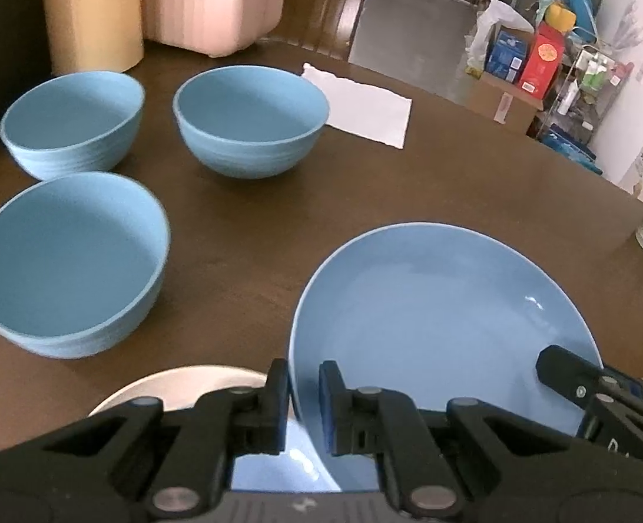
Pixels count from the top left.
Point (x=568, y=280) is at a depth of 16.8 in.
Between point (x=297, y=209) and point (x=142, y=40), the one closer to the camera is point (x=297, y=209).
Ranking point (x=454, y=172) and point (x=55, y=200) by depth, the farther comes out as point (x=454, y=172).
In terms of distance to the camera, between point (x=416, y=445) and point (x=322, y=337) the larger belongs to point (x=322, y=337).
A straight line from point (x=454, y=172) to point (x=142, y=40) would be 20.5 in long.
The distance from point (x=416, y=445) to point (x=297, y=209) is 14.0 in.
